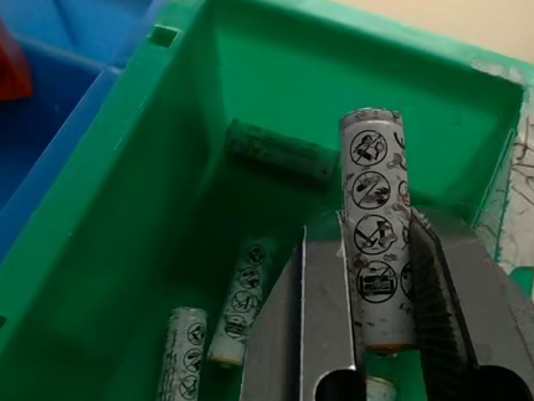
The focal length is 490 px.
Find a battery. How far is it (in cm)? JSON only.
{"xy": [176, 397], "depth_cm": 15.5}
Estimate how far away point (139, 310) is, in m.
0.177
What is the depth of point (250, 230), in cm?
19.8
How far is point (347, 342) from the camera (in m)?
0.061
